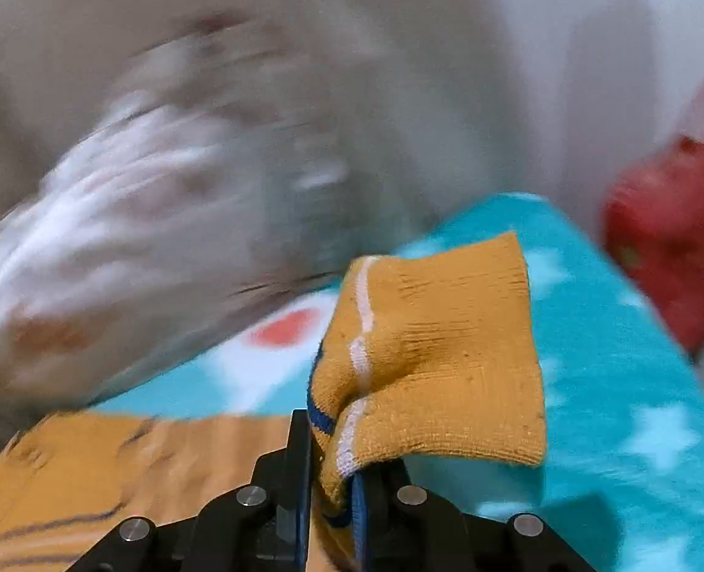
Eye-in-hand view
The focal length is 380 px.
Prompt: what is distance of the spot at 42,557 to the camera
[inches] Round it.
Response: 8 in

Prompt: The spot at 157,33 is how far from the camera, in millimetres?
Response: 208 mm

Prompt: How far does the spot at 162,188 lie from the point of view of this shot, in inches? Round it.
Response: 9 in

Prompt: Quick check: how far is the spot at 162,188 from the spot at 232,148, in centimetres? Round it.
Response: 6 cm

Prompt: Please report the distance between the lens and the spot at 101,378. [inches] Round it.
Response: 12 in

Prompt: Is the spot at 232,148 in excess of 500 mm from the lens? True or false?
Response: False

